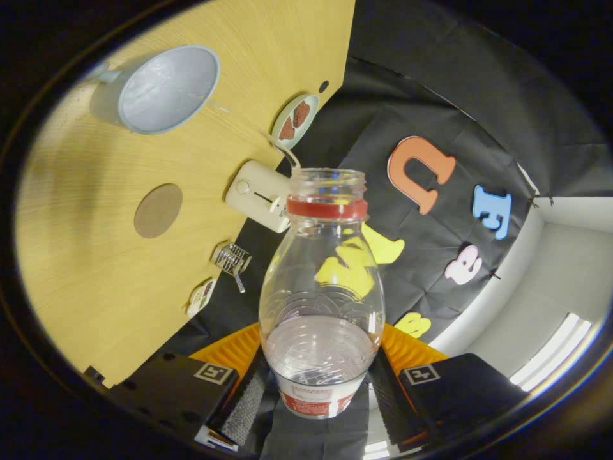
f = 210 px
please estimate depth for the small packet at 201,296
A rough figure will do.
Looks like 624 mm.
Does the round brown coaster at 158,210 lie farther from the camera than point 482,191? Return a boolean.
false
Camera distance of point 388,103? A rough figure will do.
That's 700 mm.
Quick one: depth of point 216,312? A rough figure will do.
Somewhere near 919 mm.
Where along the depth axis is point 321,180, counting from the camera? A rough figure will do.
Close to 79 mm.
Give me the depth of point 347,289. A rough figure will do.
77 mm from the camera.
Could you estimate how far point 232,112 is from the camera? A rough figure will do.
279 mm or so.
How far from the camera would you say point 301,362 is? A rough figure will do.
The camera is 73 mm from point 301,362.
